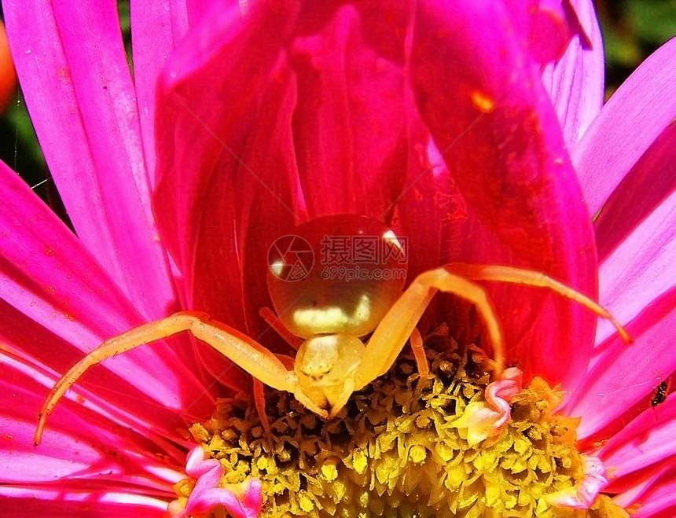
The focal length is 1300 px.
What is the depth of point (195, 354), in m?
0.055
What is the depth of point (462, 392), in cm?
5.5
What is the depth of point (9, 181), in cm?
4.9
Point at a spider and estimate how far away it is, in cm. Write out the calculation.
Position in the image: (332, 314)
Opposite edges: (44, 403), (582, 295)
Size in the image = sqrt((582 - 44)^2 + (403 - 295)^2) = 549 px
Actual size: about 2.1 cm
Depth = focal length * actual size / size in the image = 1300 * 2.1 / 549 = 5.0 cm
